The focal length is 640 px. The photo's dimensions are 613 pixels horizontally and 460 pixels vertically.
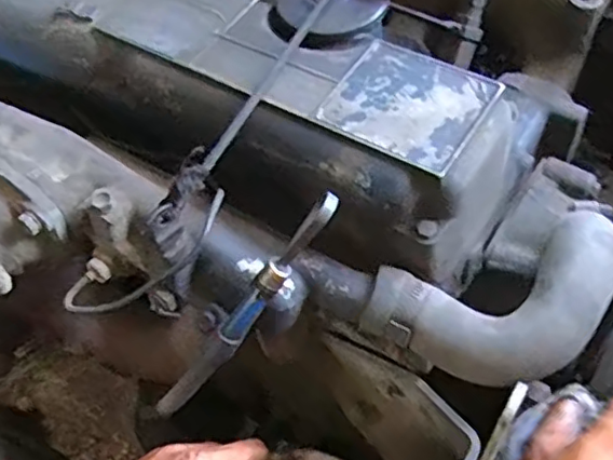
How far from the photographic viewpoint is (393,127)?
357 mm

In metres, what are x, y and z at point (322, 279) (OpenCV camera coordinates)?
(0.009, 0.028, 0.370)

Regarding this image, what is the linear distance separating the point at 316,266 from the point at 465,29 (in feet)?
0.769

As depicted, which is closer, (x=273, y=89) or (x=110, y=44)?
(x=273, y=89)

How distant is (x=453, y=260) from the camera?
0.393 meters

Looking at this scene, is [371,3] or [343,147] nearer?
[343,147]

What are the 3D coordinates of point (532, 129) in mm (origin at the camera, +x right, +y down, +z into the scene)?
(162, -72, 461)

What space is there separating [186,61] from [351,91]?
11.1cm

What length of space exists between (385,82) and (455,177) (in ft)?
0.254

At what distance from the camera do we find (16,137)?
0.423 metres

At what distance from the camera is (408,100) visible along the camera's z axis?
368mm

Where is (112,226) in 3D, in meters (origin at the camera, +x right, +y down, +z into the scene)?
(-0.117, -0.002, 0.390)

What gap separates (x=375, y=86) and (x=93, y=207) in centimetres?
18.3

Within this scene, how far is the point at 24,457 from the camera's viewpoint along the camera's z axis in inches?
27.66

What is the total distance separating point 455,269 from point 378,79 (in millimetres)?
125

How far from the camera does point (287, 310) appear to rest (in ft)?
1.219

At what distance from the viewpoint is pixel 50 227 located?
39.3cm

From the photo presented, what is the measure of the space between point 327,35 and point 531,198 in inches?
7.18

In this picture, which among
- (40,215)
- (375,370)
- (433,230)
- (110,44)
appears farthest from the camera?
(375,370)

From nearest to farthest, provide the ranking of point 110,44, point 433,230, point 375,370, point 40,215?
point 433,230
point 40,215
point 110,44
point 375,370

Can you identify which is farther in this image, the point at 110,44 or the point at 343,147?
the point at 110,44

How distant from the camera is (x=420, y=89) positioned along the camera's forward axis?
37.3 cm

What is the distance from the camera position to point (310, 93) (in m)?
0.383
